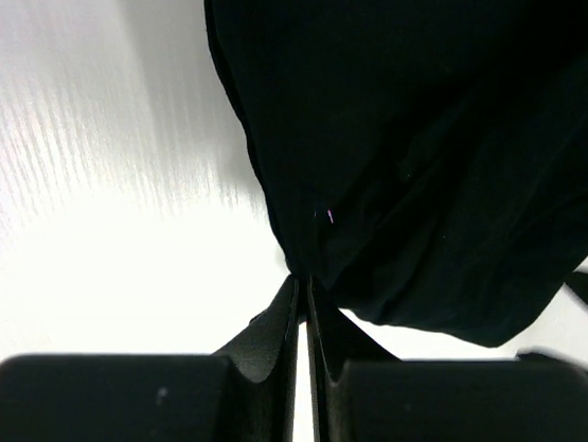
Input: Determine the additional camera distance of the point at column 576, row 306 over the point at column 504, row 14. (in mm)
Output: 139
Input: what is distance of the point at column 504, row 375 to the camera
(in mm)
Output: 33
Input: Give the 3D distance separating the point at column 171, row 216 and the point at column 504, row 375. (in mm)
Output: 204
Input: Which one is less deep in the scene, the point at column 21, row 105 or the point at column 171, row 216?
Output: point at column 21, row 105
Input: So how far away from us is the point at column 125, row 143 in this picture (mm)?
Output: 198
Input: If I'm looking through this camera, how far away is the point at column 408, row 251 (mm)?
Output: 221
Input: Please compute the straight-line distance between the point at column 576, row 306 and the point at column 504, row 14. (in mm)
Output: 258
